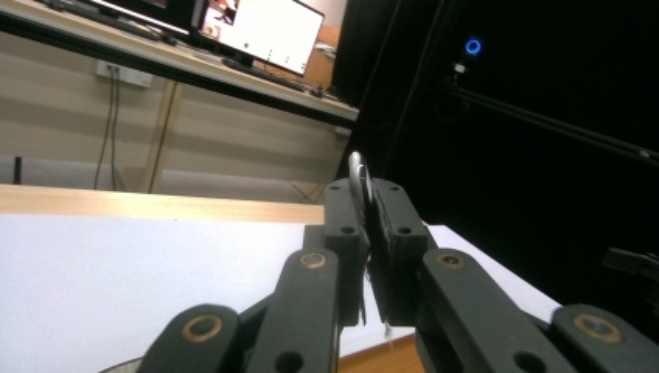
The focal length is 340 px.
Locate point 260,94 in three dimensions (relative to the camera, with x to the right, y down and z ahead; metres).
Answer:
(-0.235, -0.314, 1.138)

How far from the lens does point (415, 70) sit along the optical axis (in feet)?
4.87

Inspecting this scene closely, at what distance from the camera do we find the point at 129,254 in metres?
0.32

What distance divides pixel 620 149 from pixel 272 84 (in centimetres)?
135.1

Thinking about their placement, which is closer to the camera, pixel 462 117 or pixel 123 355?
pixel 123 355

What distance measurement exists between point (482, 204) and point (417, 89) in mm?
572

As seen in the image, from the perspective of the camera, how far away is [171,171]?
1465mm

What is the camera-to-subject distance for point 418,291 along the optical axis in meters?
0.08

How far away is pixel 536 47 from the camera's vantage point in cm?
126.6

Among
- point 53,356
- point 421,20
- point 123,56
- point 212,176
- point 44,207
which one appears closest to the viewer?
point 53,356

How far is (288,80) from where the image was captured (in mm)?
1823

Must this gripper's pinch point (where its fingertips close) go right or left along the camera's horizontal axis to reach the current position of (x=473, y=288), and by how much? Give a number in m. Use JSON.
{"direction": "right", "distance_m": 0.017}

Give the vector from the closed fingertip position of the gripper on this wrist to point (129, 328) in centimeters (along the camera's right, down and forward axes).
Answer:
(-15.7, 9.7, 13.3)

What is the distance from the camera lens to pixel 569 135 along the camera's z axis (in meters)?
1.15

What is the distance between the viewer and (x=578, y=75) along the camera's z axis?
1161 mm

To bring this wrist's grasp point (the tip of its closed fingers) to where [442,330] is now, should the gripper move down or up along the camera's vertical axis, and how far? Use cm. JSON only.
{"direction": "down", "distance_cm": 2.1}

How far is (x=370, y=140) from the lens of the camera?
1.55m

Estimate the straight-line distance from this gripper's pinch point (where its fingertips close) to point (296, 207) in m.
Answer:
0.49

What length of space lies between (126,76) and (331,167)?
44.77 inches

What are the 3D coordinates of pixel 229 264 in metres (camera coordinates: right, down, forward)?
(-0.107, 0.083, 0.357)

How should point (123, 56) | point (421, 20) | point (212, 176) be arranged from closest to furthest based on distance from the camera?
point (123, 56), point (421, 20), point (212, 176)

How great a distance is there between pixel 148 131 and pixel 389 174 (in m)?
1.07

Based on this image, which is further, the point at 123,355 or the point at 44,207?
the point at 44,207

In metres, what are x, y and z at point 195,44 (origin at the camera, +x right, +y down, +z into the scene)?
(-0.628, -0.665, 1.564)

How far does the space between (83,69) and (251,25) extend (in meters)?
0.80

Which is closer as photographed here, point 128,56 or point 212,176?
point 128,56

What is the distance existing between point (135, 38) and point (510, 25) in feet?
4.55
